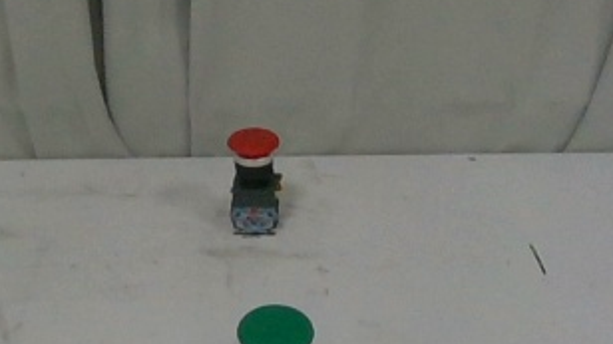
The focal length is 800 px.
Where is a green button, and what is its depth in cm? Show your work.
Position in the image: (277, 333)
Opposite edges: (237, 333), (313, 333)
Span in the image = 313 - 237 = 76 px
Physical span ~ 3.7 cm
Depth = focal length * physical span / span in the image = 800 * 3.7 / 76 = 38.9 cm
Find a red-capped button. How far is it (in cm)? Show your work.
Position in the image: (255, 142)
Opposite edges: (227, 143), (279, 143)
Span in the image = 279 - 227 = 52 px
Physical span ~ 3.8 cm
Depth = focal length * physical span / span in the image = 800 * 3.8 / 52 = 58.5 cm
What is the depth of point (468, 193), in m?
0.647
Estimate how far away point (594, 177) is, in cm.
66.4
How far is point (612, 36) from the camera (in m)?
0.638
